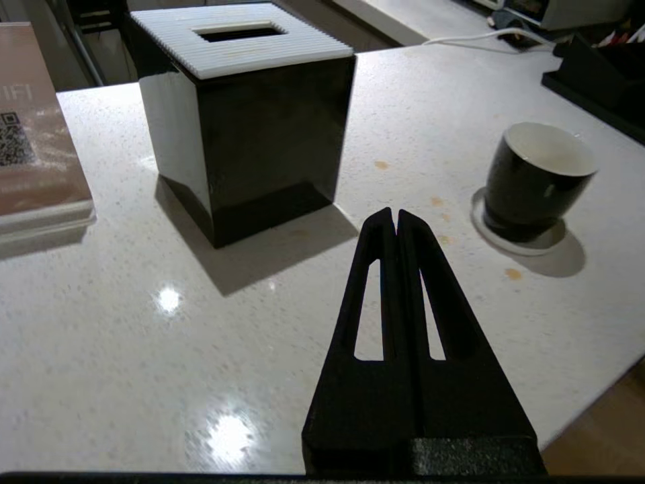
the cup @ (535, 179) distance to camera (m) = 0.373
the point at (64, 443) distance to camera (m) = 0.258
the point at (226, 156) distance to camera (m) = 0.326
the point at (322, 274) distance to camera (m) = 0.380
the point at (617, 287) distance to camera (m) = 0.406
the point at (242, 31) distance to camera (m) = 0.364
